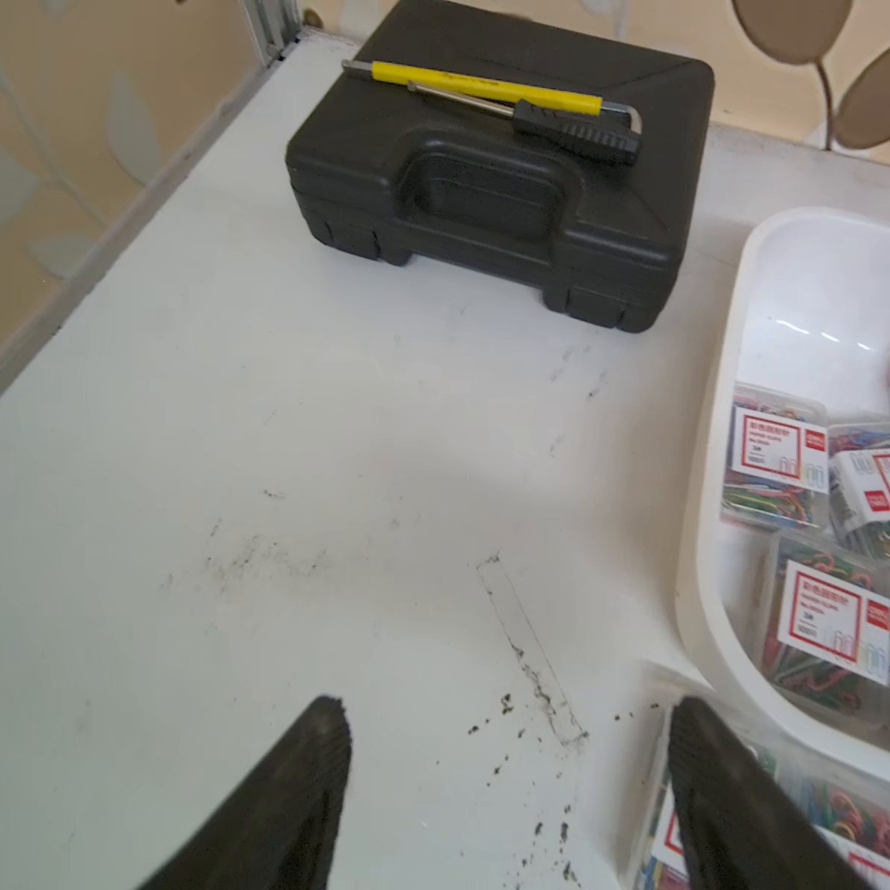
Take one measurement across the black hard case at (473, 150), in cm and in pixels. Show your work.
Real size ≈ 22.4 cm
Edges: (312, 112), (692, 203)
Size in the image = √((692 - 312)² + (203 - 112)²) = 391 px
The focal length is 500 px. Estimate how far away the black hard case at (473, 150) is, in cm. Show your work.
Depth = focal length × real size / size in the image = 500 × 22.4 / 391 = 28.6 cm
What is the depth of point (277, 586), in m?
0.238
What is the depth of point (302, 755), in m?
0.077
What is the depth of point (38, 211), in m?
0.336
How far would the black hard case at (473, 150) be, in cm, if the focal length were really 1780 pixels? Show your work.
Depth = focal length × real size / size in the image = 1780 × 22.4 / 391 = 102.0 cm
